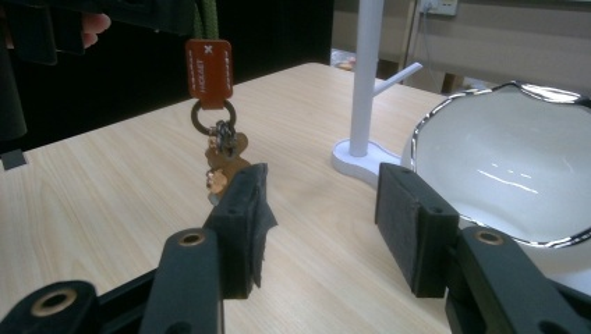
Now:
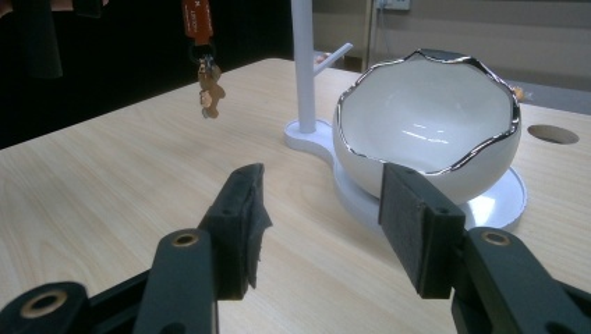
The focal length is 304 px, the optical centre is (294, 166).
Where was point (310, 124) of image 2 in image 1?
[361, 146]
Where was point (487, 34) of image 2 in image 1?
[540, 45]
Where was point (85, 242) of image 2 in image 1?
[118, 267]
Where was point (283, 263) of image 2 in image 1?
[336, 320]
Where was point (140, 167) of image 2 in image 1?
[176, 180]
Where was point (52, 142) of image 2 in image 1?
[89, 143]
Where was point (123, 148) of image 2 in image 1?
[160, 155]
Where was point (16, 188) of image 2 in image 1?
[52, 193]
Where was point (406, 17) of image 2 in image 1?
[451, 23]
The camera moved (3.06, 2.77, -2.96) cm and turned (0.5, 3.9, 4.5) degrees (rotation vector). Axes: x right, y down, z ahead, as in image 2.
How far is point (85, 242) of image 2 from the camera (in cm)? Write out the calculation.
Match in image 1: (118, 267)
Lens distortion: small
Corrected for the turn = (118, 267) rotated by (-0.5, -3.9, -4.5) degrees = (98, 289)
Parallax in y = 289 - 242 = 47 px
Pixels from centre = 289 - 166 = 123 px
Depth = (focal length * move down - pixels from centre * move ahead) / parallax = (304 * 2.77 - 123 * (-2.96)) / 47 = (842.08 - (-364.08)) / 47 = 1206.16 / 47 = 25.7 cm
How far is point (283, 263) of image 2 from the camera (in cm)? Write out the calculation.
Match in image 1: (336, 320)
Lens distortion: small
Corrected for the turn = (336, 320) rotated by (-0.5, -3.9, -4.5) degrees = (327, 319)
Parallax in y = 319 - 263 = 56 px
Pixels from centre = 319 - 166 = 153 px
Depth = (focal length * move down - pixels from centre * move ahead) / parallax = (304 * 2.77 - 153 * (-2.96)) / 56 = (842.08 - (-452.88)) / 56 = 1294.96 / 56 = 23.1 cm
